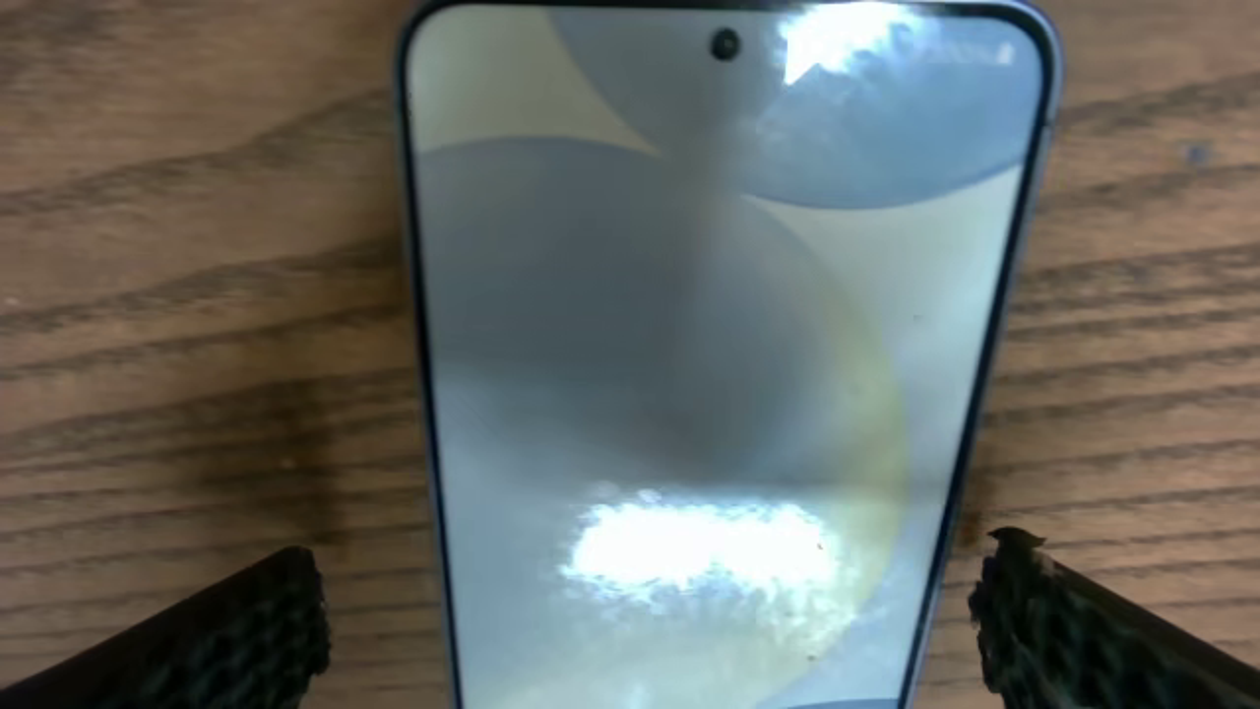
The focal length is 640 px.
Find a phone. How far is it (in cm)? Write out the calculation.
Location: (719, 355)
Endpoints: (420, 354), (993, 354)
Apparent span = 993 - 420 = 573 px
Real span ≈ 7.8 cm
Depth = focal length * real span / apparent span = 640 * 7.8 / 573 = 8.7 cm
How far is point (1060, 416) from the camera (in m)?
0.095
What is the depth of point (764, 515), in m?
0.093
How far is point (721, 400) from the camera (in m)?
0.088
